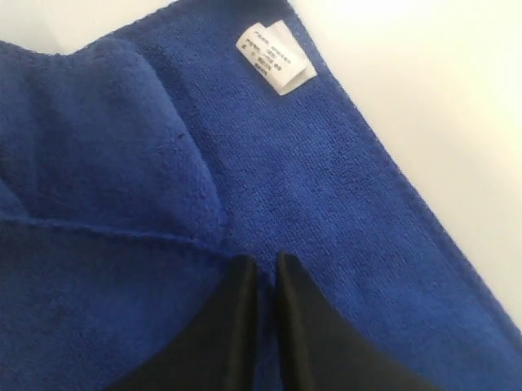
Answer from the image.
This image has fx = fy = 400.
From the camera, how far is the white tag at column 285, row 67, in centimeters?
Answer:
It's roughly 13.8 cm from the lens.
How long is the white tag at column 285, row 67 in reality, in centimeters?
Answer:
Around 2.7 cm, longest side.
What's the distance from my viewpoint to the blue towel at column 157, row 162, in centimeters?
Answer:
Estimated at 12.7 cm.
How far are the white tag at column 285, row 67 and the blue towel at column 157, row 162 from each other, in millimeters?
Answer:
My estimate is 54 mm.
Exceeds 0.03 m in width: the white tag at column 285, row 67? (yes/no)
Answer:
no
